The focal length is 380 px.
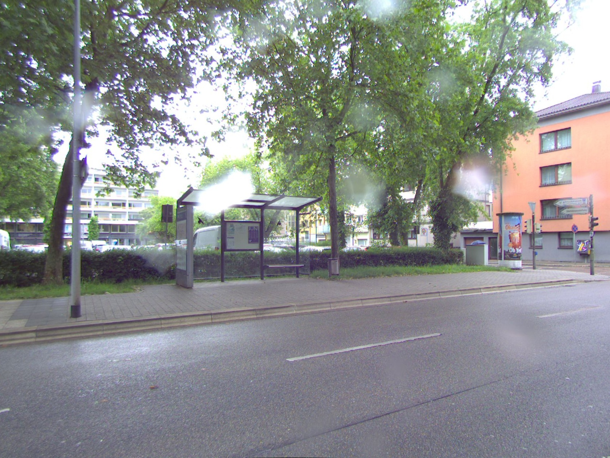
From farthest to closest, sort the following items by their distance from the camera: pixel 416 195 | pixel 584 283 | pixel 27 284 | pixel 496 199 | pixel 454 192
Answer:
pixel 496 199
pixel 416 195
pixel 454 192
pixel 584 283
pixel 27 284

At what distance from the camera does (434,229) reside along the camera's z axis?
22.0 m

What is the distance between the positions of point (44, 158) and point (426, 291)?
178ft

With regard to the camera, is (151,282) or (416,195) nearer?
(151,282)

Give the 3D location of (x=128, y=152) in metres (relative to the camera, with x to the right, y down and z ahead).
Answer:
(-6.83, -2.85, 14.32)

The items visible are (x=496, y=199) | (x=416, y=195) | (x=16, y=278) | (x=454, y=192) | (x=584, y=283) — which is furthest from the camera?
(x=496, y=199)

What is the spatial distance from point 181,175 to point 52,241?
4.75m

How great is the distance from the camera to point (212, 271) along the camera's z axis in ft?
48.0

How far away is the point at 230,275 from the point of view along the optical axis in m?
14.7

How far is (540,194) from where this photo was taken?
3302 centimetres

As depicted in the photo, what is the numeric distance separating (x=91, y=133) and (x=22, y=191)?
41600mm

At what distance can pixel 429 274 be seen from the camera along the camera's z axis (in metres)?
14.7

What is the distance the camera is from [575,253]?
1221 inches

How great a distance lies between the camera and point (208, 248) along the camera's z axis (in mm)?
14875

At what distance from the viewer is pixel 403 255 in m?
19.9

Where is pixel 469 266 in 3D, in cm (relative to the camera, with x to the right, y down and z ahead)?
(775, 171, 1792)

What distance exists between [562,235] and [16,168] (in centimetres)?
5836

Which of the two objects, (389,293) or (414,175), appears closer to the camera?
(389,293)

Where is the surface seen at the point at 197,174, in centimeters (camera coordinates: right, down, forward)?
(-1342, -646, 4629)

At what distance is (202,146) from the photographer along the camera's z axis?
13945 mm

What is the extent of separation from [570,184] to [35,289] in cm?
3619

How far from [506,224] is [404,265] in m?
9.38

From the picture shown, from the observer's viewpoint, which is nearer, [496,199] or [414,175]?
[414,175]
